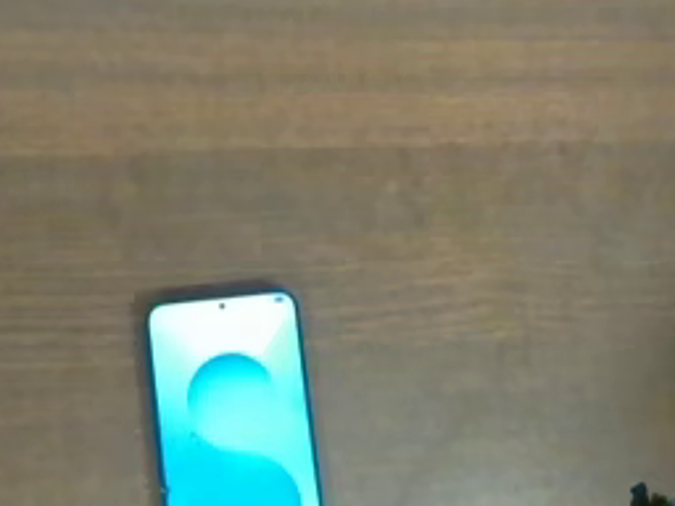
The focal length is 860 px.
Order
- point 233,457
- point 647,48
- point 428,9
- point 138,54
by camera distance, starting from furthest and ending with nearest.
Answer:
point 647,48 > point 428,9 > point 138,54 > point 233,457

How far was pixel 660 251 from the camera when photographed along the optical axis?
502 mm

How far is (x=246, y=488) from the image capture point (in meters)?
0.41

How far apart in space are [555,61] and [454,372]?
19.0 cm

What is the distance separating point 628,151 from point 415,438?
209mm

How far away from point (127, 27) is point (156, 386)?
0.18m

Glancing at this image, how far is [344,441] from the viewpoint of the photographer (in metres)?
0.43

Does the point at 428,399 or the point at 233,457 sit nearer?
the point at 233,457

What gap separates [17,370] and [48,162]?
0.10 meters

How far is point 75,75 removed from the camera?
0.42 metres

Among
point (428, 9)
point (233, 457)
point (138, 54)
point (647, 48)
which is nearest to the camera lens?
point (233, 457)

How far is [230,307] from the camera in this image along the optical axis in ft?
1.36

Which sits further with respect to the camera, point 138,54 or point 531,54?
point 531,54

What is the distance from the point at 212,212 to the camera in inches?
16.97

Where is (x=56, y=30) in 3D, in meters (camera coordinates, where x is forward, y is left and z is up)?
(0.422, 0.143, 0.113)

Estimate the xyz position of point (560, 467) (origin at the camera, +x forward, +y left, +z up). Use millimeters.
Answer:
(464, -115, -113)

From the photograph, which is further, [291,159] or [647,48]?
[647,48]

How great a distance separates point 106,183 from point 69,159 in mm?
22

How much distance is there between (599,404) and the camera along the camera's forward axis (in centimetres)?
47.6

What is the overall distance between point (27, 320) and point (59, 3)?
162 mm

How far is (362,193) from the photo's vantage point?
456mm

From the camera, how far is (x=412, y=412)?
445 millimetres

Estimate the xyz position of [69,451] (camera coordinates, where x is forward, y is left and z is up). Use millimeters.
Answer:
(393, 126, -93)
